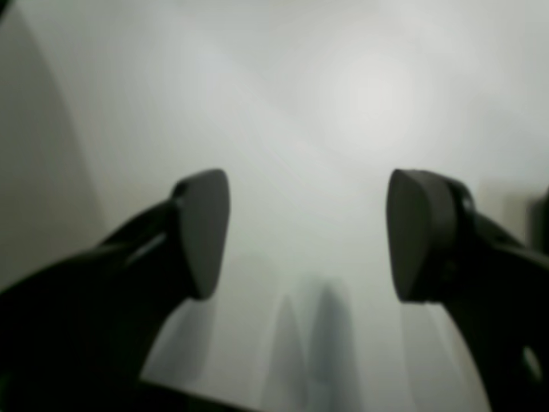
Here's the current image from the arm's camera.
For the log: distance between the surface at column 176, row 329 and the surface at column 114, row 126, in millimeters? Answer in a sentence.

The estimated distance from the surface at column 114, row 126 to the surface at column 176, row 329 is 128 millimeters.

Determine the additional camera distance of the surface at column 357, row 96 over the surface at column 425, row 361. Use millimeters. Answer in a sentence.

The difference in camera distance, the surface at column 357, row 96 minus the surface at column 425, row 361, is 36 millimeters.

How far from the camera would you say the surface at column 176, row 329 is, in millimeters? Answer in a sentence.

The distance from the camera to the surface at column 176, row 329 is 176 millimeters.

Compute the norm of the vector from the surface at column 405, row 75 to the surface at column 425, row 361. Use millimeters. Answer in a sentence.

As the crow flies, the surface at column 405, row 75 to the surface at column 425, row 361 is 171 millimeters.

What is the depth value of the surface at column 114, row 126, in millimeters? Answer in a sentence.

In this image, the depth of the surface at column 114, row 126 is roughly 204 millimeters.

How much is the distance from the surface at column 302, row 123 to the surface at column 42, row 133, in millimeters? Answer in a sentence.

Going straight from the surface at column 302, row 123 to the surface at column 42, row 133 covers 160 millimeters.

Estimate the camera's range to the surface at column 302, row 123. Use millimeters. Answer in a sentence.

The estimated depth of the surface at column 302, row 123 from the camera is 192 millimeters.

